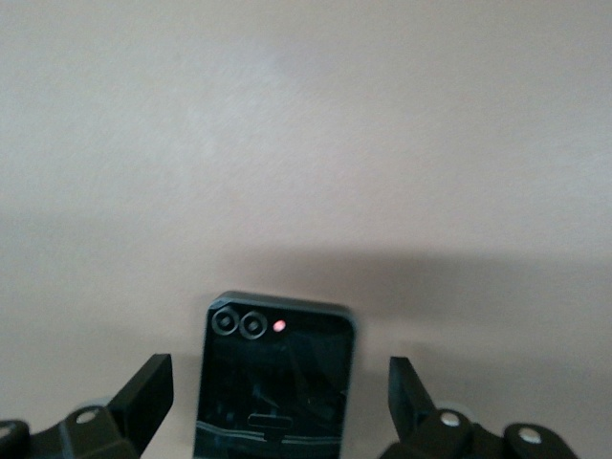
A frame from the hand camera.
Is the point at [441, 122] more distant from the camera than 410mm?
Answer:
no
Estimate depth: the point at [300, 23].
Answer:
That's 17.4cm.
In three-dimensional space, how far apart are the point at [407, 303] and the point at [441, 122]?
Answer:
About 8.8cm.
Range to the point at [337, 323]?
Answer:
17.0cm.
